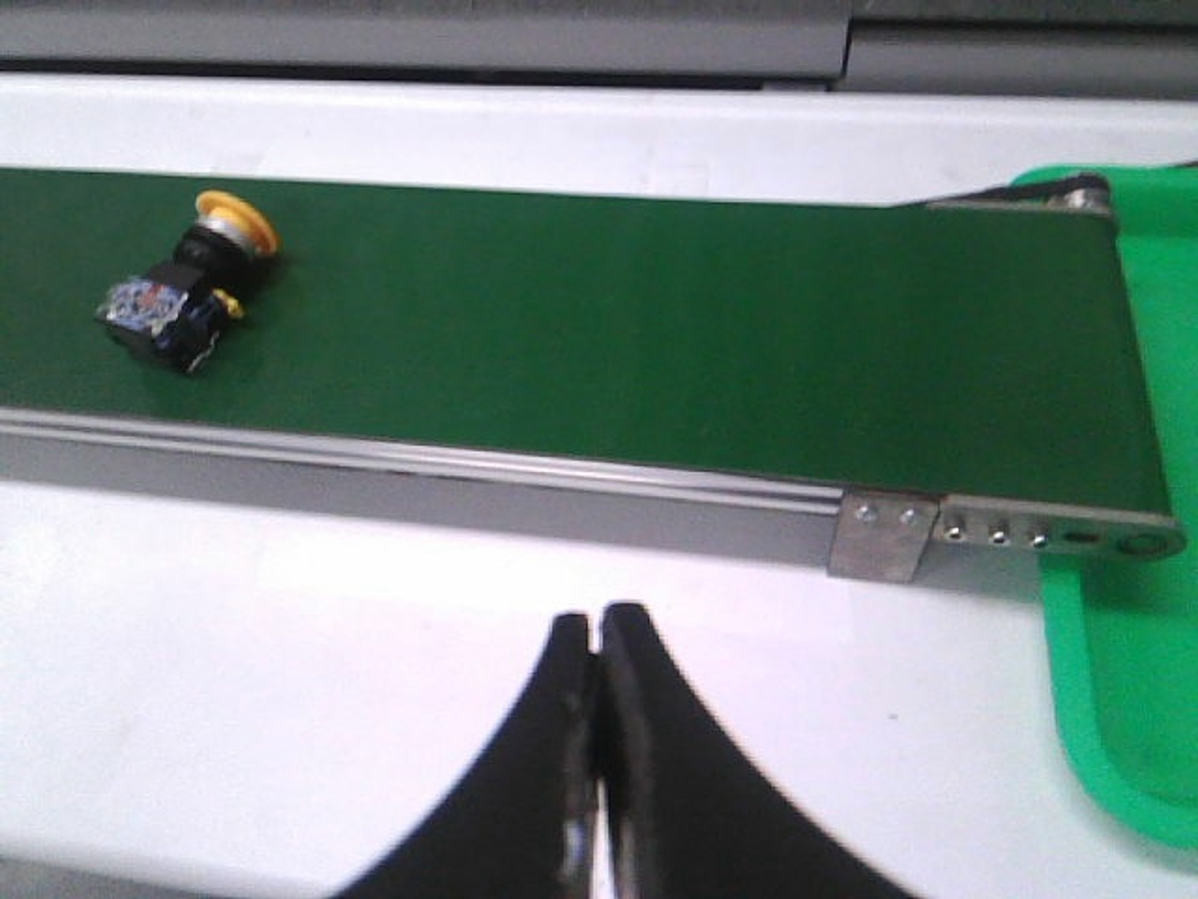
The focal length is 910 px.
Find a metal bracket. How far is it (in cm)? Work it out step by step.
Position in the image: (884, 529)
Opposite edges: (835, 531), (926, 541)
Size in pixels = sqrt((926 - 835)^2 + (541 - 531)^2) = 92 px
True size: about 3.3 cm
Depth = focal length * true size / size in pixels = 910 * 3.3 / 92 = 32.6 cm
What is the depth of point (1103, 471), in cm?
32.2
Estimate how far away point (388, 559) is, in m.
0.406
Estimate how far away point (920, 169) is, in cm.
50.8
